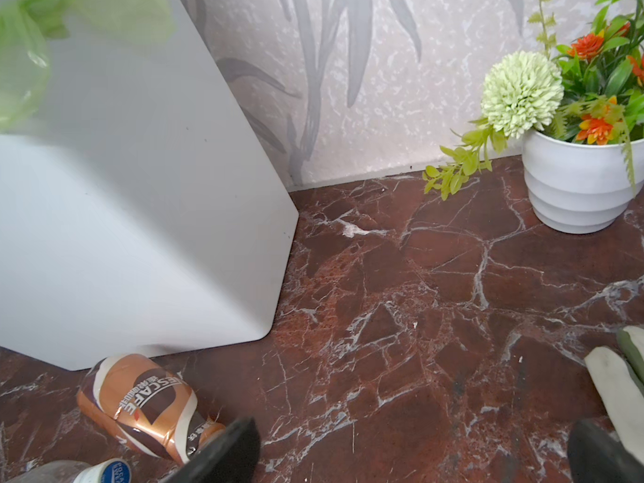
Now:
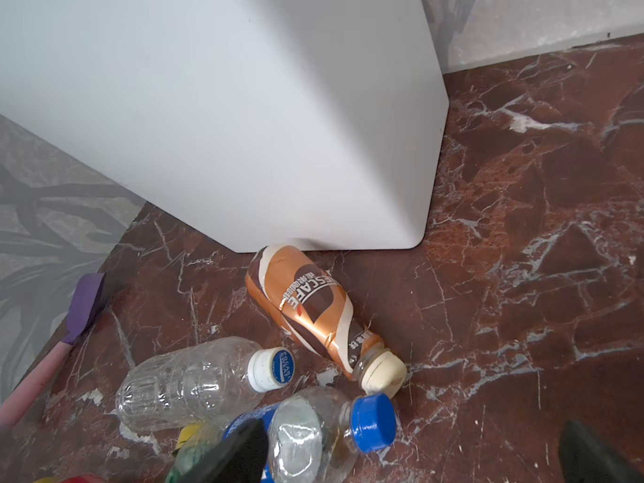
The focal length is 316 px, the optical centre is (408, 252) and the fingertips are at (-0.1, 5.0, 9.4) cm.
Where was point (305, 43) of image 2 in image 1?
[134, 204]
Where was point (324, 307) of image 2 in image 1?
[164, 406]
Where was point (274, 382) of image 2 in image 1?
out of view
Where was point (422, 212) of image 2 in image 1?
[269, 307]
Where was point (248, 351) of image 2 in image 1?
[73, 473]
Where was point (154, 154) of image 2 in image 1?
out of view
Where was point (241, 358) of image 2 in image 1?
[62, 482]
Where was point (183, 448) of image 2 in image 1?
out of view
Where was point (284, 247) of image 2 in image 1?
[126, 356]
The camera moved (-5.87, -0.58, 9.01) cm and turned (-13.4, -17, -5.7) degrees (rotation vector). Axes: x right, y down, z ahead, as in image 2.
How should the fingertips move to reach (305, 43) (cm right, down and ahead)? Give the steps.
Same point in image 1: (134, 204)
Lens distortion: small, but non-square pixels can throw off triangulation
Depth by eye ≈ 15.2 cm
Right of the camera ≈ -5.0 cm
Down from the camera ≈ -9.4 cm
From the fingertips = (right, down, depth) - fingertips = (-5.0, -9.4, 15.2) - (-0.1, 5.0, 9.4) = (-4.9, -14.4, 5.8) cm
Between the fingers? no
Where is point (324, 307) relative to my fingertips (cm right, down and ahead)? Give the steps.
Same point in image 1: (164, 406)
Lens distortion: small
Without the rotation = (164, 406) rotated by (13.4, 17, 5.7) degrees = (292, 291)
Shift in x = 292 - 324 = -32 px
Pixels from centre = 292 - 408 = -116 px
Depth = (focal length · move right - pixels from centre · move ahead) / shift = (316 · (-5.87) - (-116) · 9.01) / (-32) = (-1854.92 - (-1045.16)) / (-32) = -809.76 / (-32) = 25.3 cm
Right of the camera ≈ -6.7 cm
Down from the camera ≈ 4.0 cm
From the fingertips = (right, down, depth) - fingertips = (-6.7, 4.0, 25.3) - (-0.1, 5.0, 9.4) = (-6.6, -1.0, 15.9) cm
Between the fingers? no
